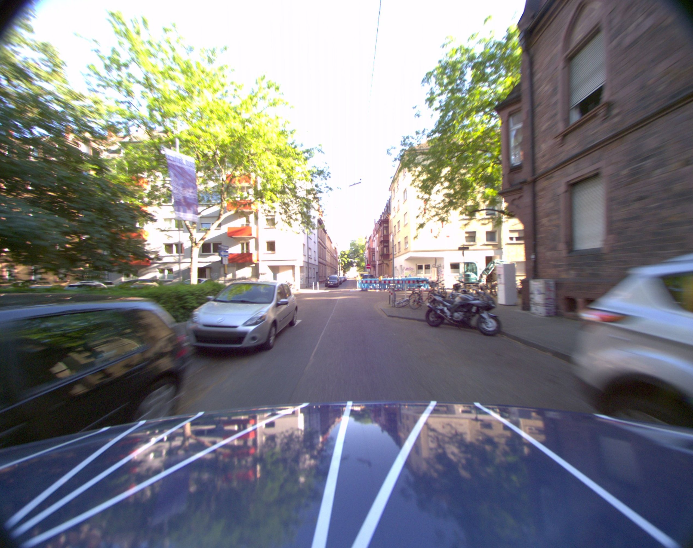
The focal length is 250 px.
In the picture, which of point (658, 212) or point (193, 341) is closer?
point (193, 341)

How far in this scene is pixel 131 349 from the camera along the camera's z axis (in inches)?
90.5

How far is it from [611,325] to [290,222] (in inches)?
875

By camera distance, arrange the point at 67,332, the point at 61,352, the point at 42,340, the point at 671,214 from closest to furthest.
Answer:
the point at 42,340 → the point at 67,332 → the point at 61,352 → the point at 671,214

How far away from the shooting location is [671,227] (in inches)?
191

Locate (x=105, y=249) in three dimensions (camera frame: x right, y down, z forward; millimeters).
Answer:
(-8423, -850, 8805)

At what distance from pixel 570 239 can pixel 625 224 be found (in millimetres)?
1497

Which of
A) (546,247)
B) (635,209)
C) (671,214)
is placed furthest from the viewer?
(546,247)

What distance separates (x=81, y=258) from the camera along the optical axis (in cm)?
945

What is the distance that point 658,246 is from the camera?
4993mm

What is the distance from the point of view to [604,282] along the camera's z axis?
6095mm

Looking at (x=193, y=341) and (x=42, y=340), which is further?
(x=193, y=341)

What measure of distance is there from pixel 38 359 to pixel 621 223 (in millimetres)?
9762

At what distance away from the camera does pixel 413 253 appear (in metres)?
26.1

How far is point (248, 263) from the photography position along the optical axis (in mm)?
27132

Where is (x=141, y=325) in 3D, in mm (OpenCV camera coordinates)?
(-2078, 524, 2535)

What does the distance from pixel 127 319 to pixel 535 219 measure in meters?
10.7

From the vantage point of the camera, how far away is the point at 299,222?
2097 cm

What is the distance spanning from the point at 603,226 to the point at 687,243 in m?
1.85

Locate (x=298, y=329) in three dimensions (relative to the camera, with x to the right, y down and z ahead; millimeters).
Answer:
(-1559, 1807, 8068)

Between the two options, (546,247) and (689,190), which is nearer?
(689,190)

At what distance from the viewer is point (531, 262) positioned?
27.9ft

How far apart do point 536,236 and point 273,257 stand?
23.6m
